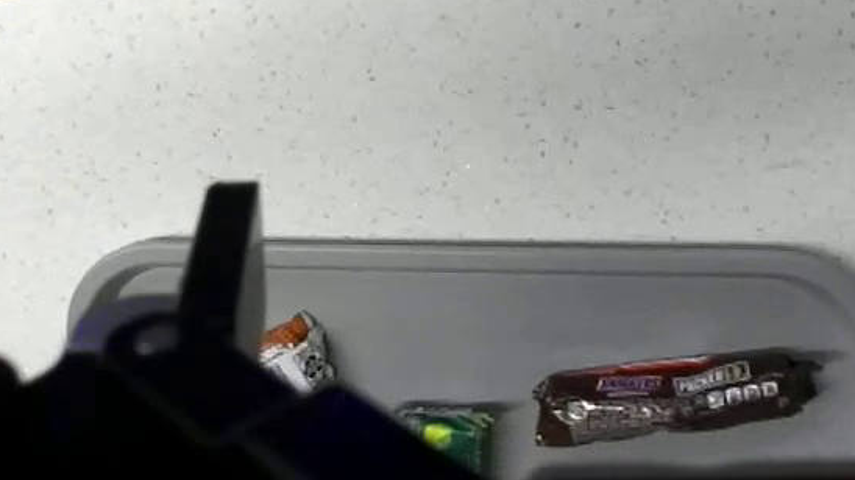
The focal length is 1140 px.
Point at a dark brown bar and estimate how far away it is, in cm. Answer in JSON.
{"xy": [671, 396], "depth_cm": 55.5}
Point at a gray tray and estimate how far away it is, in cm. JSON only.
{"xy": [439, 307], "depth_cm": 58.8}
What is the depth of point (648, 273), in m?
0.56
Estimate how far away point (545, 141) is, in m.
0.55
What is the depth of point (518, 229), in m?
0.57
